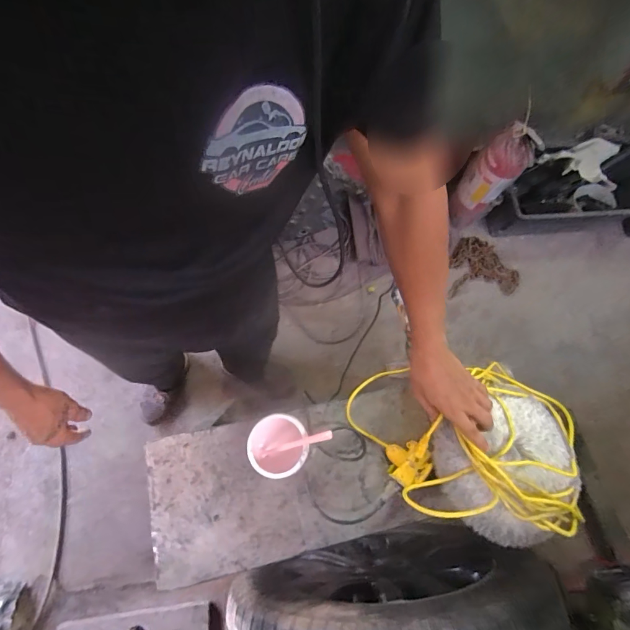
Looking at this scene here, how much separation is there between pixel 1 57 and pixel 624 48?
164.9 centimetres

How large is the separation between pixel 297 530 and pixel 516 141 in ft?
5.007

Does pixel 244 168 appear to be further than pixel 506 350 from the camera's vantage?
No

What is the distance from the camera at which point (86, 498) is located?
1.207 metres

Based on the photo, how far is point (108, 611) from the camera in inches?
42.16

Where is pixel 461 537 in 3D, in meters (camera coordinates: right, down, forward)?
(0.363, 0.552, 0.932)

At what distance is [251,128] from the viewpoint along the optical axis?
24.5 centimetres

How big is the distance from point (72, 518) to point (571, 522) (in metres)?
1.339

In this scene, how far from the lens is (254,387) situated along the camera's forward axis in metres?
1.290

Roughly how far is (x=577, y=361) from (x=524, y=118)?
38.78 inches

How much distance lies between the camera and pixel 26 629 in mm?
1054

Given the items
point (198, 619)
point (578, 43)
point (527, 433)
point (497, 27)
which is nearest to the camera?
point (527, 433)

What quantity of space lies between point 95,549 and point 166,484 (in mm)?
743

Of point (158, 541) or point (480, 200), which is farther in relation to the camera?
point (480, 200)

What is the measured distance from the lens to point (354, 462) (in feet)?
2.369

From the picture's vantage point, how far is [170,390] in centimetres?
125.8

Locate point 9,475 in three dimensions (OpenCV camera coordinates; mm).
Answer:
(-985, 519, 1210)

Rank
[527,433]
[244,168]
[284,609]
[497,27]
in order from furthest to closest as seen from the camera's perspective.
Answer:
[497,27]
[284,609]
[527,433]
[244,168]

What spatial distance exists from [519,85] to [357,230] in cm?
86.5

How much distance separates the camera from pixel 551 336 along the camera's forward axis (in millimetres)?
1541

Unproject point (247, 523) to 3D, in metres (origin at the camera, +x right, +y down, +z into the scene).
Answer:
(-0.120, 0.371, 0.669)

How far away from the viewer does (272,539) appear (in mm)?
668
